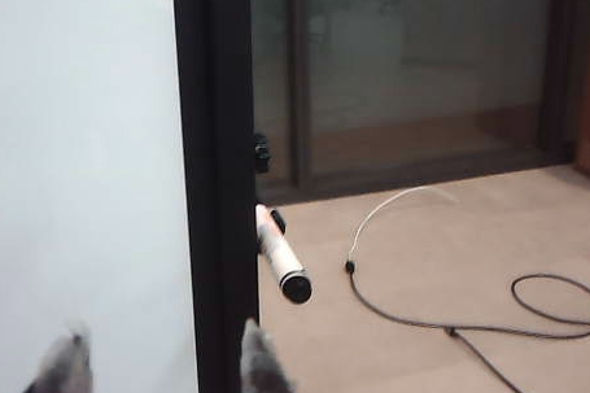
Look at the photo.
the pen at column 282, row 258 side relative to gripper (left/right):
right
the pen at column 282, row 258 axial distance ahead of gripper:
17 cm
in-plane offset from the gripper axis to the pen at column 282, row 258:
4 cm to the right / 15 cm down
